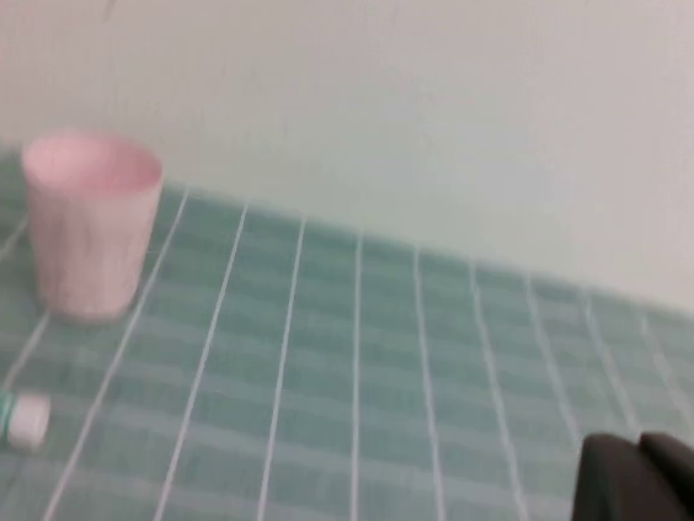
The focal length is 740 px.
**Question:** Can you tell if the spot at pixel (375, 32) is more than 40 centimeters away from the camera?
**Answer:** yes

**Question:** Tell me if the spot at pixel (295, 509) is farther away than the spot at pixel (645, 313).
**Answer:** no

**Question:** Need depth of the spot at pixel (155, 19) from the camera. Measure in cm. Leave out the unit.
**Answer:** 56.5

